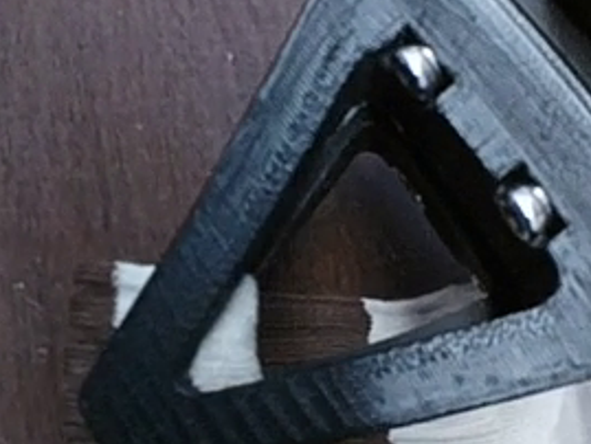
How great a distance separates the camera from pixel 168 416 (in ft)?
0.310

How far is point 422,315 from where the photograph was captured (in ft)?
0.499

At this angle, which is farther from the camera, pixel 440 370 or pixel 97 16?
pixel 97 16

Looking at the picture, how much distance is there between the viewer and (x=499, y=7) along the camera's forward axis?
0.083 m

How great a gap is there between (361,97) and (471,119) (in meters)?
0.017

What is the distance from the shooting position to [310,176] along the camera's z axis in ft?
0.326

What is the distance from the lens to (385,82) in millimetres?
93

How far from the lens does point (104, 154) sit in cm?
13.0

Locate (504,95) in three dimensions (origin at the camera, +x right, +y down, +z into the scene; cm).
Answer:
(2.4, -1.4, 8.3)

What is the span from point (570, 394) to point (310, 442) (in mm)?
100

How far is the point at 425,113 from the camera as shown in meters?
0.090

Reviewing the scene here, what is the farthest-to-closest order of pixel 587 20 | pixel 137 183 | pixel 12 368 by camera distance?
pixel 137 183
pixel 12 368
pixel 587 20

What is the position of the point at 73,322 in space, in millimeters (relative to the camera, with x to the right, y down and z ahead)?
(-35, 16, 113)

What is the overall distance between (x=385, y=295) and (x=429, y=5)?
0.076 meters

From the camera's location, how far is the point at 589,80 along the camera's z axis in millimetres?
80

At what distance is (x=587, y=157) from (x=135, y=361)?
0.204ft

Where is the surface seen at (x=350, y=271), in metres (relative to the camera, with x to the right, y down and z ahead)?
(0.011, 0.010, 0.147)

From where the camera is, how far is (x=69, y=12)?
13.9 centimetres

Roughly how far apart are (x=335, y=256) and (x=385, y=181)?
0.025m

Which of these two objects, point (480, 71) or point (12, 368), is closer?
point (480, 71)

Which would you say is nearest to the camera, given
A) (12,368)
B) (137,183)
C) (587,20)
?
(587,20)

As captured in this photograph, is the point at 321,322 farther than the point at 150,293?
Yes
